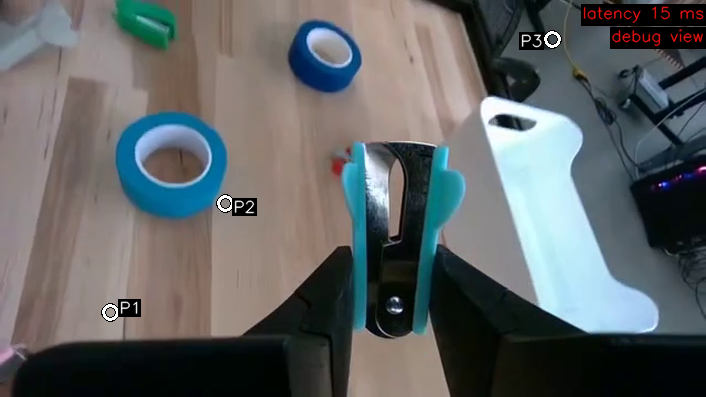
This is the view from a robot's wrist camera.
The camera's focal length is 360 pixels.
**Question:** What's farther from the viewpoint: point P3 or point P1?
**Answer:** Point P3.

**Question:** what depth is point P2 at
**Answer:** 0.242 m.

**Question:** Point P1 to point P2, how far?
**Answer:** 0.089 m.

